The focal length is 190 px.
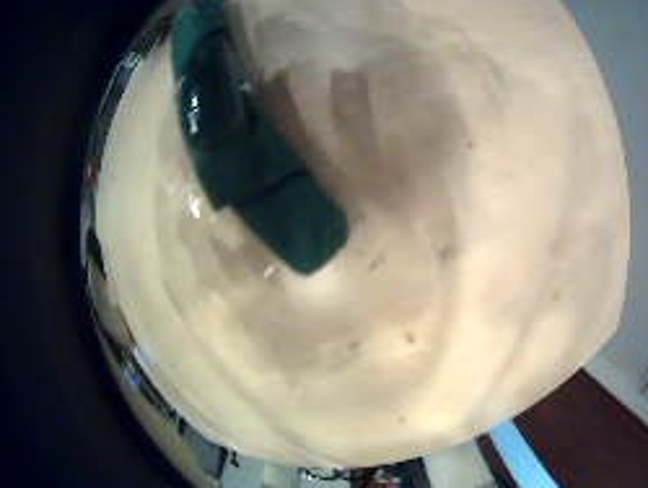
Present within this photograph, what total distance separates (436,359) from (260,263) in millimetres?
128

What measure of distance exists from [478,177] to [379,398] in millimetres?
177

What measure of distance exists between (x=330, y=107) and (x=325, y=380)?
172 millimetres

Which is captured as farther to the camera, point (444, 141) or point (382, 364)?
point (382, 364)

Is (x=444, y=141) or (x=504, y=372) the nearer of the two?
(x=444, y=141)

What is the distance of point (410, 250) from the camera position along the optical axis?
95 mm

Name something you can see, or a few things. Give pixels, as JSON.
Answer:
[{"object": "stem", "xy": [250, 151]}]

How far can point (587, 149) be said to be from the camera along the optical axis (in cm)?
3.4

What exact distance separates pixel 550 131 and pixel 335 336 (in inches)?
7.48

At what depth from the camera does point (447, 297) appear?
97 mm

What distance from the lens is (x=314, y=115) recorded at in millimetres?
89

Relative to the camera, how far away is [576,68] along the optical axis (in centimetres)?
1.6

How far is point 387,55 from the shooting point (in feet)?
0.230

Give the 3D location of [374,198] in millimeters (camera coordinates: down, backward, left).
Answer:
(-22, -93, -24)

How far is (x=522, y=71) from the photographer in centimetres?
4.3

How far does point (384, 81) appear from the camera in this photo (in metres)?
0.075

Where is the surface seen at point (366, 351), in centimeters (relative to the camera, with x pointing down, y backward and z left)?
(7.1, -12.1, -2.2)
